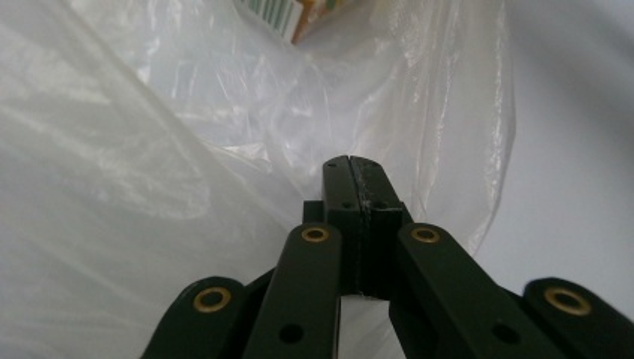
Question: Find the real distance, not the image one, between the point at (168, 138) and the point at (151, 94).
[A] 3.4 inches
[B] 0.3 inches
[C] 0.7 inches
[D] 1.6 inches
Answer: [C] 0.7 inches

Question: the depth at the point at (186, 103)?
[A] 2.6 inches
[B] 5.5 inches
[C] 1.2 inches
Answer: [B] 5.5 inches

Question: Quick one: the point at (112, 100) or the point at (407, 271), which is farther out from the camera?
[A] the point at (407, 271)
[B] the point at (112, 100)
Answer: [B] the point at (112, 100)

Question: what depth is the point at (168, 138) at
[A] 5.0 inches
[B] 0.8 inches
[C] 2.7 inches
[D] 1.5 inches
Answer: [A] 5.0 inches

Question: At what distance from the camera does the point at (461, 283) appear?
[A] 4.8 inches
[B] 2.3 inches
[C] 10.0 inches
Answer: [B] 2.3 inches

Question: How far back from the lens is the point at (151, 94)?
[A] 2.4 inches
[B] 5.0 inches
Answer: [B] 5.0 inches

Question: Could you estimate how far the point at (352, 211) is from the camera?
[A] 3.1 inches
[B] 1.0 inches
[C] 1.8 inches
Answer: [A] 3.1 inches

